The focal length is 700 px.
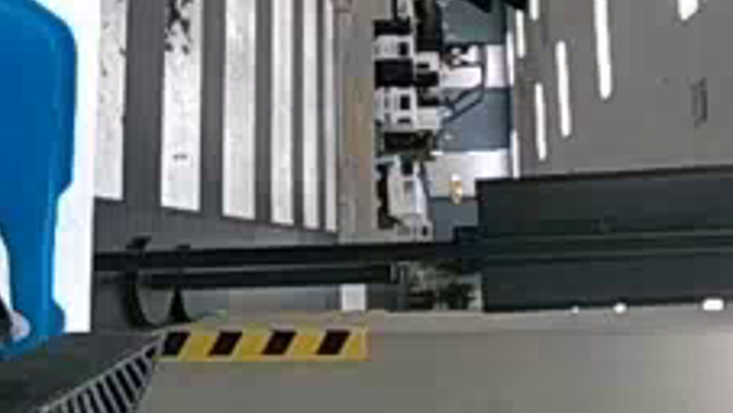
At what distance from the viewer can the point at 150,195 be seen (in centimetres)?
265.8

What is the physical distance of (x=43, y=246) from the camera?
0.49m

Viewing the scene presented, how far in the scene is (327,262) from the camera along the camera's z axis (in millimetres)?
1736

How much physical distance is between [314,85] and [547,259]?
171.60 inches

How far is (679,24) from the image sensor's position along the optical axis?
14.903ft

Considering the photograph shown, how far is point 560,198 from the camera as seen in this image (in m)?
1.75

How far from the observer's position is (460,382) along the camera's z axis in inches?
94.73

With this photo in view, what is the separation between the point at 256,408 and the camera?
248.3cm

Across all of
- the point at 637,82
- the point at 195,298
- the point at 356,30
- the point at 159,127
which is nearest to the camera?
the point at 159,127

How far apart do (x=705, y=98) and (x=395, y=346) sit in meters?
2.90

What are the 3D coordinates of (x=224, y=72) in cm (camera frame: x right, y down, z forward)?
(-70.3, -67.2, 350.2)

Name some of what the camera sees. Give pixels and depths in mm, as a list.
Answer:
- bin [17,108]: 500 mm

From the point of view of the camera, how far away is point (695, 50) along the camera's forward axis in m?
4.31

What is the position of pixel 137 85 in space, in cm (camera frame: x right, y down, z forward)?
(-82.1, -43.9, 254.7)

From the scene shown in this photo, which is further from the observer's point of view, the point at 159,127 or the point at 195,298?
the point at 195,298

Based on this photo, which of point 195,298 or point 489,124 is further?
point 489,124

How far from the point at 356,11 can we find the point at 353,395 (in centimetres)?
564.2

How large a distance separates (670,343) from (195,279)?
1.66 metres
